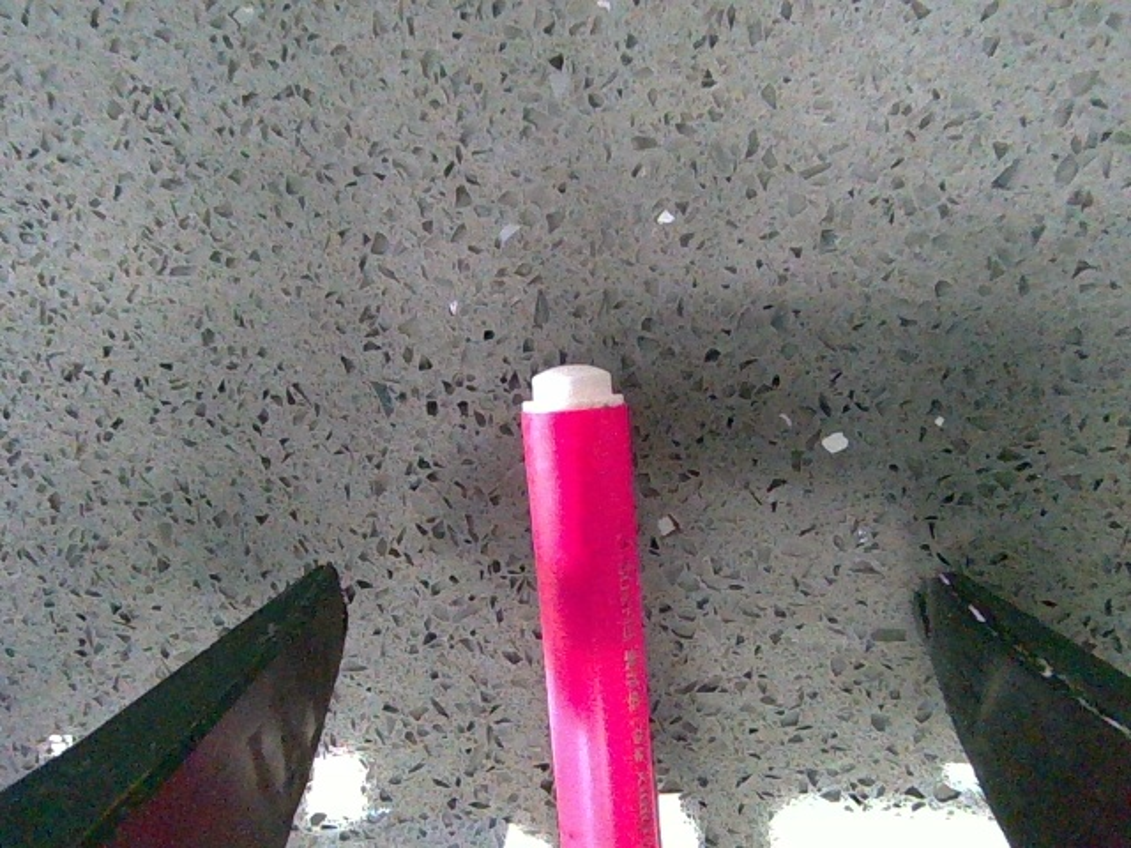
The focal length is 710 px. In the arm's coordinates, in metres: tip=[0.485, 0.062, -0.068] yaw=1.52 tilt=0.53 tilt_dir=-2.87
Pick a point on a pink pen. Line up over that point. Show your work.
Pink pen: pixel (575, 423)
Going straight down, the gripper lands at: (622, 586)
Offset right in the picture: about -0.006 m
Offset up in the picture: about 0.024 m
Picture right, in the arm's axes = (cos(yaw), sin(yaw)) = (cos(1.52), sin(1.52)) = (0.051, 0.999)
Picture up, in the arm's axes = (-sin(yaw), cos(yaw)) = (-0.999, 0.051)
Move = offset right * picture right + offset up * picture up = -0.006 * (0.051, 0.999) + 0.024 * (-0.999, 0.051) = (-0.024, -0.005) m
New position = tip + move = (0.485, 0.062) + (-0.024, -0.005) = (0.461, 0.057) m
Distance to move = sqrt((-0.024)^2 + (-0.005)^2) = 0.025 m
Already lined up (within 0.02 m)? 0.025 >= 0.02, so no
